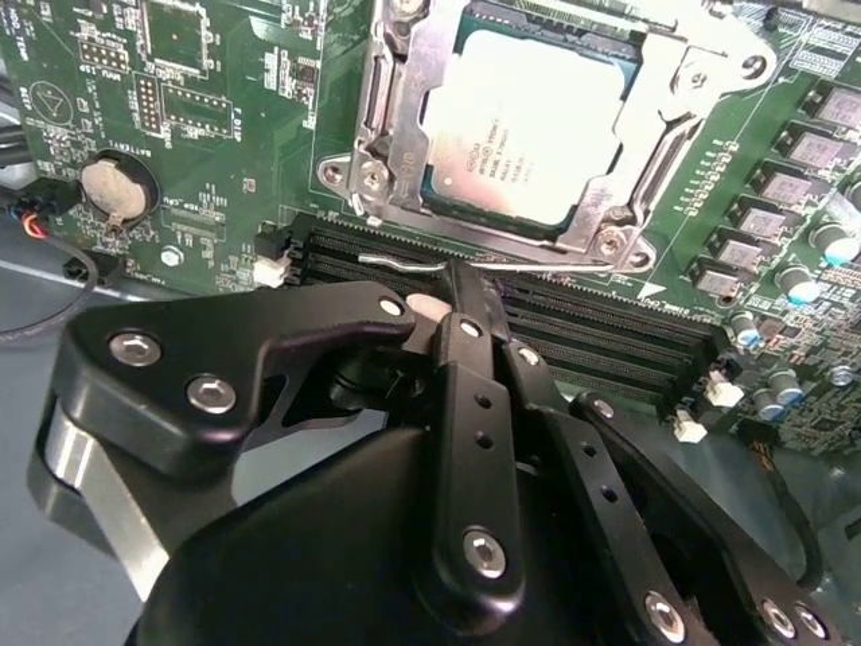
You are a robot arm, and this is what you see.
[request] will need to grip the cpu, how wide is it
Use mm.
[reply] ~49 mm
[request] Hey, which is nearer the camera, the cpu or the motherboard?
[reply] The cpu
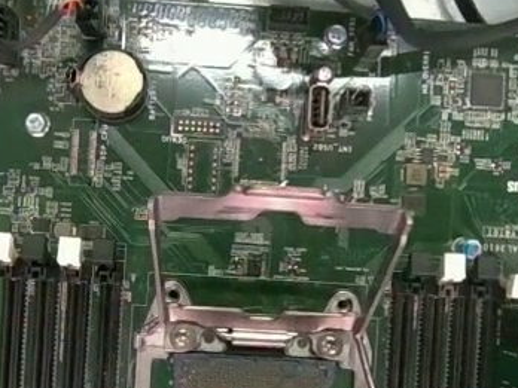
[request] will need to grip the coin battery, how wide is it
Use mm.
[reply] ~22 mm
